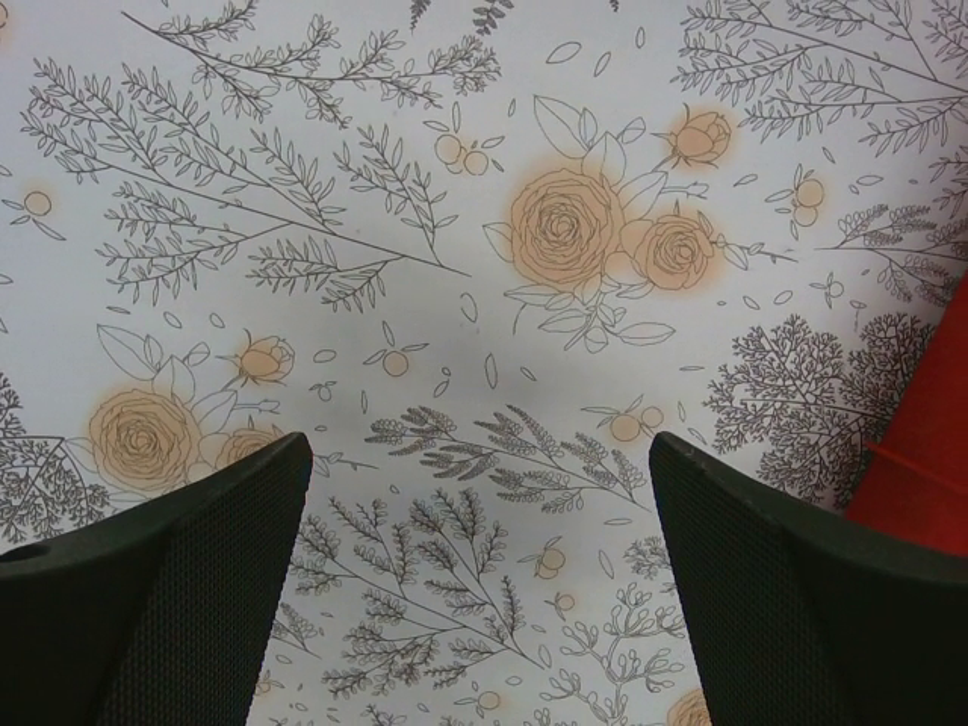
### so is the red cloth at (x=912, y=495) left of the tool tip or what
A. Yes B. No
B. No

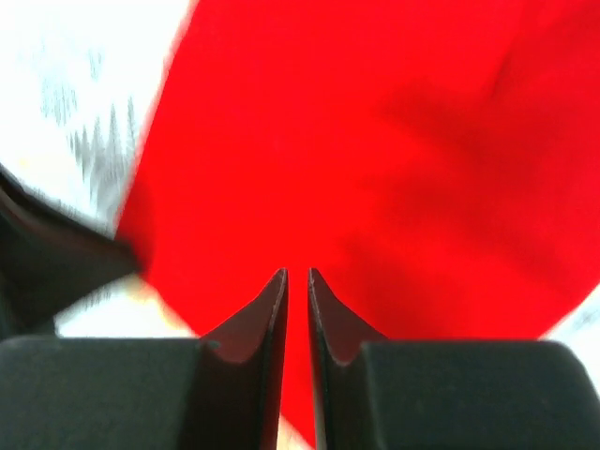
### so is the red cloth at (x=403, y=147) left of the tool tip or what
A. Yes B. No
B. No

